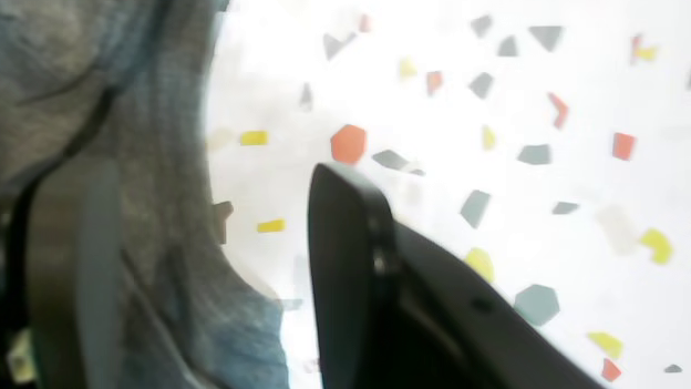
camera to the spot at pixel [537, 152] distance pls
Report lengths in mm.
approximately 218 mm

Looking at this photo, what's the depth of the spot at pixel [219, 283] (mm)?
approximately 190 mm

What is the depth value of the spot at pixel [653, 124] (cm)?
approximately 22.3 cm

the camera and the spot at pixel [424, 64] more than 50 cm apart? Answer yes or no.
no

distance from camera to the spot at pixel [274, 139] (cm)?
approximately 20.6 cm

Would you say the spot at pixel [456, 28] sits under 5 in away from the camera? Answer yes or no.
no

